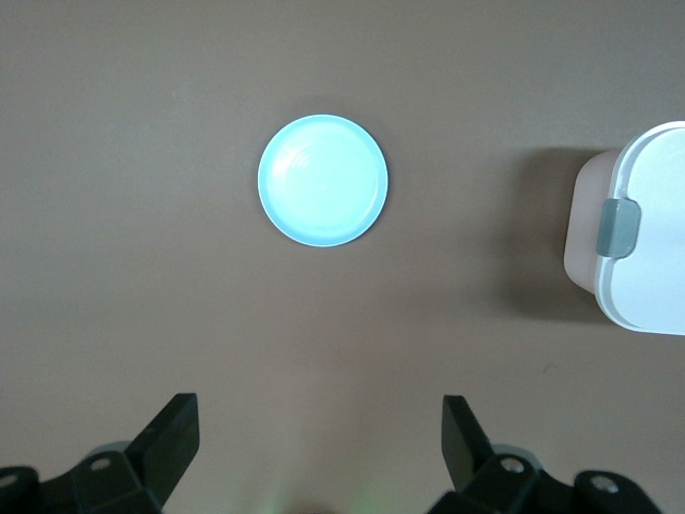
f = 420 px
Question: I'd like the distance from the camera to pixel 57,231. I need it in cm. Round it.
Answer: Pixel 57,231 sits about 64 centimeters away.

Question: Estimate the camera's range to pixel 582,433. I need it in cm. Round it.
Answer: The depth is 67 centimeters.

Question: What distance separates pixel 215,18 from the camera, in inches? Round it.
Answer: Approximately 23 inches.

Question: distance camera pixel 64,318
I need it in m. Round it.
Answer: About 0.66 meters.

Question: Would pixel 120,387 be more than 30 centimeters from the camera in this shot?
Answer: yep

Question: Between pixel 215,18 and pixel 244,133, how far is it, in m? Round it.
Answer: About 0.16 meters.

